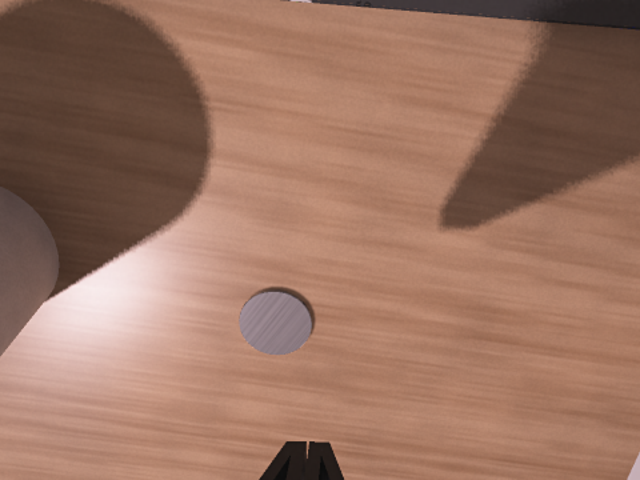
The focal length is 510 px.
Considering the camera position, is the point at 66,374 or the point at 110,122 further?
the point at 66,374

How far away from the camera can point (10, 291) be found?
0.483 ft

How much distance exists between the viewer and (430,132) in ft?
0.51

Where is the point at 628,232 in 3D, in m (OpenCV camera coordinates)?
(0.102, -0.002, 0.164)

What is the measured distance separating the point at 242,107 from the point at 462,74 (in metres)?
0.07

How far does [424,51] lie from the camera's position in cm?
14.8

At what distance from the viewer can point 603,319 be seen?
175mm

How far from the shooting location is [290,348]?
18.4 centimetres

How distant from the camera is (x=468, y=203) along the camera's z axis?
6.44 inches

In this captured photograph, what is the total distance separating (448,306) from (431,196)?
1.60 inches

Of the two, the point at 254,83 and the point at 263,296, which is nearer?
the point at 254,83

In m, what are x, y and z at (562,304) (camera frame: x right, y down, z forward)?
(0.085, 0.023, 0.174)

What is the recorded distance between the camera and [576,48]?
14.5 cm

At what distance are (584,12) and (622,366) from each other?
124mm

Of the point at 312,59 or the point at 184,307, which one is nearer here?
the point at 312,59

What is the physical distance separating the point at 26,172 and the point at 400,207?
121mm

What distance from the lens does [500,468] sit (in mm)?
201
